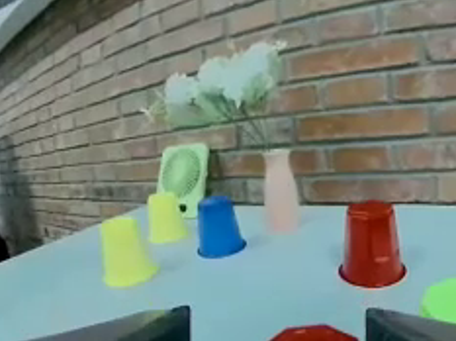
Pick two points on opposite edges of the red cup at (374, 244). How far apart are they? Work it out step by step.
True size ≈ 5.3 cm
Opposite edges: (345, 244), (398, 244)
Apparent size = 398 - 345 = 53 px
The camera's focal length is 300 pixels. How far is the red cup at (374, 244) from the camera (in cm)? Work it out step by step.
Depth = focal length * true size / apparent size = 300 * 5.3 / 53 = 30.0 cm
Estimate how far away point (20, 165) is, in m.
1.108
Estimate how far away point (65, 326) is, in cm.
25.1
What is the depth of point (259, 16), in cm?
54.2
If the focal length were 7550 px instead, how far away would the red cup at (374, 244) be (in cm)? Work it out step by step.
Depth = focal length * true size / apparent size = 7550 * 5.3 / 53 = 755.0 cm
